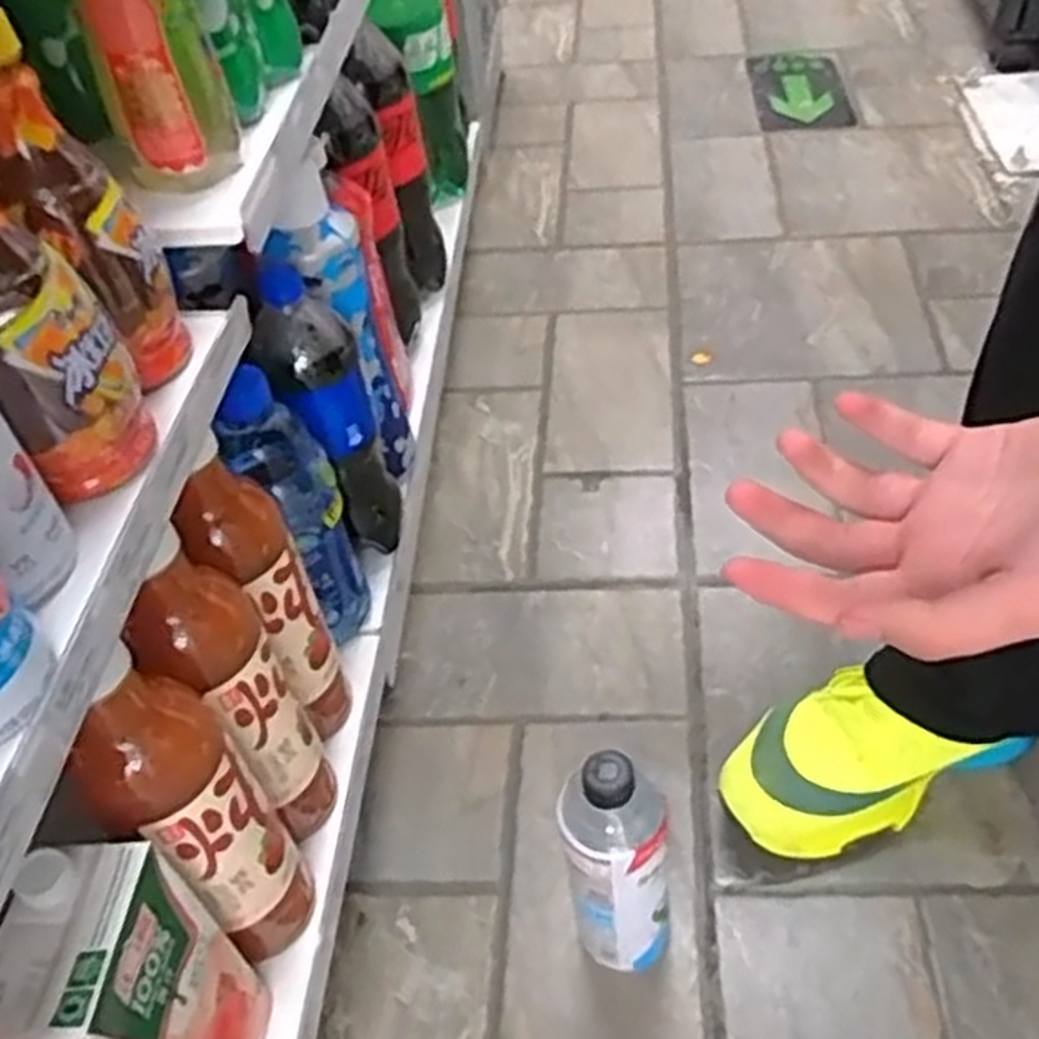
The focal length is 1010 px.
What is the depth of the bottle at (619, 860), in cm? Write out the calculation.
Edge pixels: (612, 749), (616, 971)
Real span ≈ 14.4 cm
Span in the image = √((616 - 612)² + (971 - 749)²) = 222 px
Distance from the camera = focal length × real span / span in the image = 1010 × 14.4 / 222 = 65.5 cm
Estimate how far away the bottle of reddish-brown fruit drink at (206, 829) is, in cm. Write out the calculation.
Edge pixels: (91, 704), (311, 911)
Real span ≈ 16.9 cm
Span in the image = √((311 - 91)² + (911 - 704)²) = 302 px
Distance from the camera = focal length × real span / span in the image = 1010 × 16.9 / 302 = 56.5 cm
